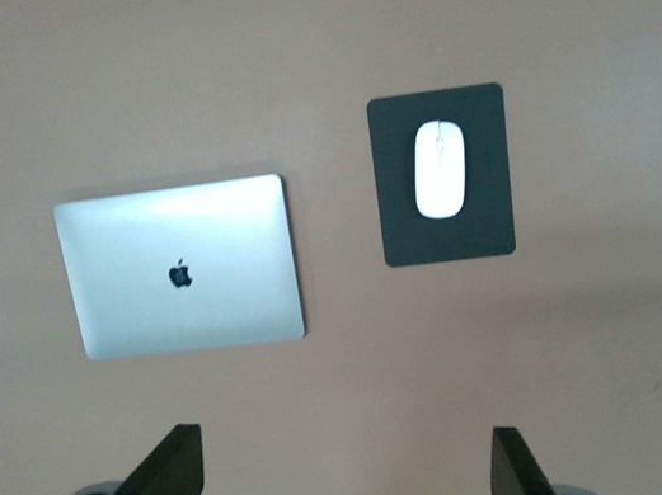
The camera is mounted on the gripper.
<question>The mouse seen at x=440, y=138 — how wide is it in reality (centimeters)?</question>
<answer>5.7 centimeters</answer>
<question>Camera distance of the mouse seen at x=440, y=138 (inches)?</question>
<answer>22.7 inches</answer>
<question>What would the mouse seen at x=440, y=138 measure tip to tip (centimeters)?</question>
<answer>11.4 centimeters</answer>
